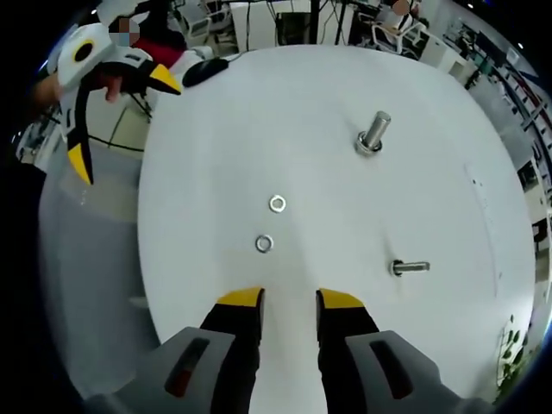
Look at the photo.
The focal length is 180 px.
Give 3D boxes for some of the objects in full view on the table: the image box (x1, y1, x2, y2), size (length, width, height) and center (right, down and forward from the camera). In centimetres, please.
1. silver metal bolt: [389, 260, 430, 277]; [1.8, 1.2, 5.9]; [12.9, 5.9, 14.0] cm
2. silver metal bolt: [355, 111, 392, 156]; [3.1, 2.7, 6.7]; [11.4, -8.4, 18.6] cm

